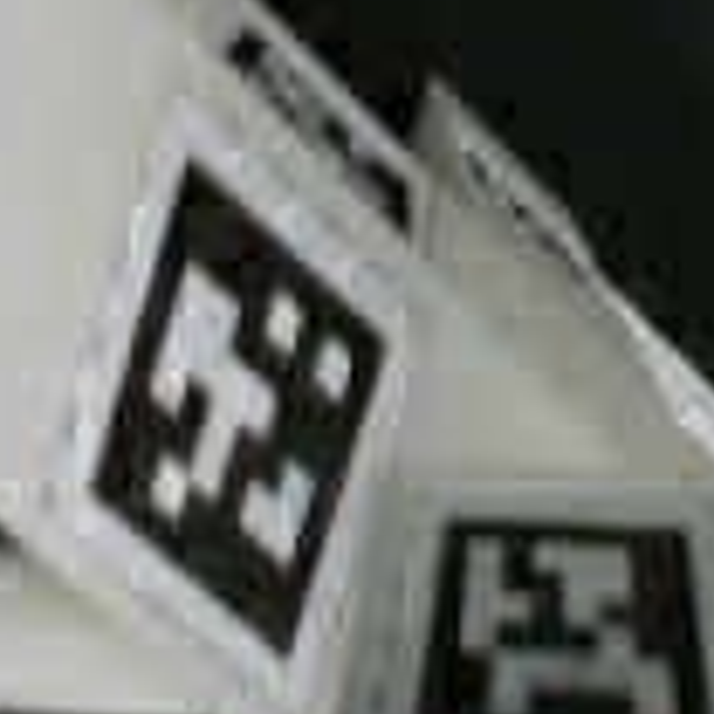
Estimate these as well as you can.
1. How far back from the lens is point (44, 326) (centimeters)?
12.5 cm.
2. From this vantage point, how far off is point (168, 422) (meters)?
0.126 m.
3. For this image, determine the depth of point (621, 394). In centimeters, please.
13.1 cm.
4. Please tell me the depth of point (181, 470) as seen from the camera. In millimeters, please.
126 mm.
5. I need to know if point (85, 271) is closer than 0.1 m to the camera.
No.
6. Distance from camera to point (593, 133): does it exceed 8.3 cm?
Yes.
